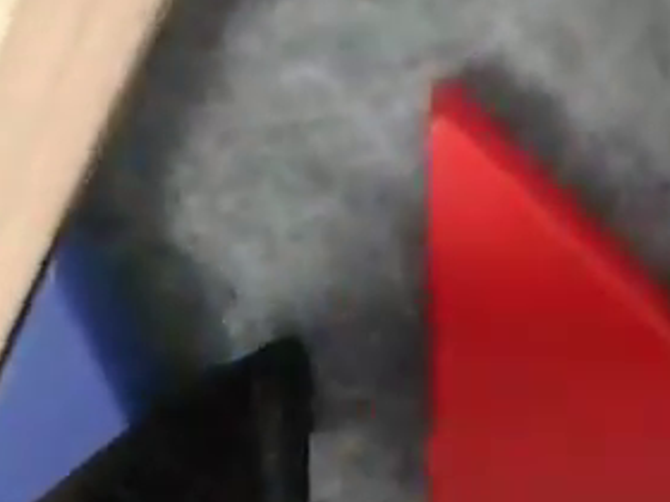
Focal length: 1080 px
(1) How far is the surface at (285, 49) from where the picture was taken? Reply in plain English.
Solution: Roughly 10.0 cm from the viewpoint.
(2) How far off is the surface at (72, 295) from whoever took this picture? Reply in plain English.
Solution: Approximately 10.4 cm.
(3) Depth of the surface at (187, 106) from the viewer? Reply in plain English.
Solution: Estimated at 10.4 cm.
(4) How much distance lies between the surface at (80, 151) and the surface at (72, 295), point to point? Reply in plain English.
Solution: I'd say 1.6 cm.
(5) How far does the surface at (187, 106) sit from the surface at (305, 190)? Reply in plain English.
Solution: 1.4 cm or so.
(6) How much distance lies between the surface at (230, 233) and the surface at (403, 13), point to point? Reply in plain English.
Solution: It's about 2.9 cm.
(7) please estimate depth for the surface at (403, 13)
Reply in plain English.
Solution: Its depth is about 9.7 cm.
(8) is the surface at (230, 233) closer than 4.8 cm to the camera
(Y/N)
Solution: N
